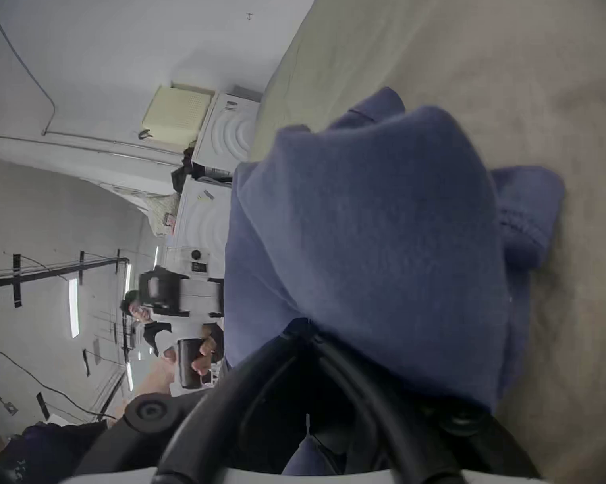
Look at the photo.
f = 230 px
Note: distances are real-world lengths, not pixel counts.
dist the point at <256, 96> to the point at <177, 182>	86.0 centimetres
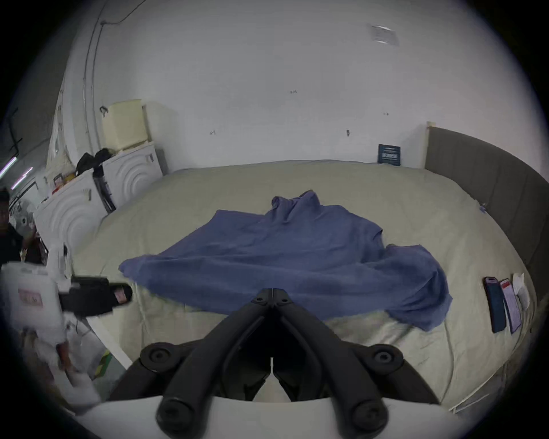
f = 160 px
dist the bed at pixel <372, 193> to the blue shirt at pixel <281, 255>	41.7 centimetres
